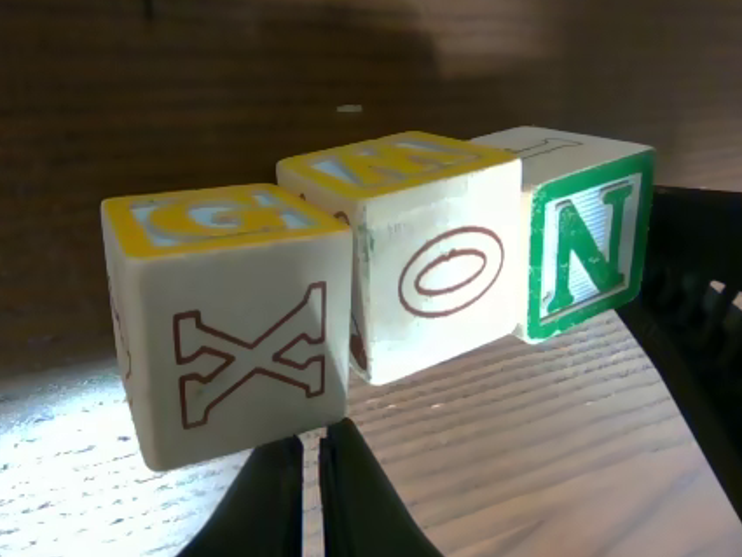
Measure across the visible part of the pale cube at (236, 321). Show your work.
Actual span ≈ 3.7 cm
Edges: (222, 189), (250, 446)
Apparent span = √((250 − 222)² + (446 − 189)²) = 259 px
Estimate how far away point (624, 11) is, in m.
0.125
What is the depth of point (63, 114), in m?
0.083
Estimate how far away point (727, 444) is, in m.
0.103
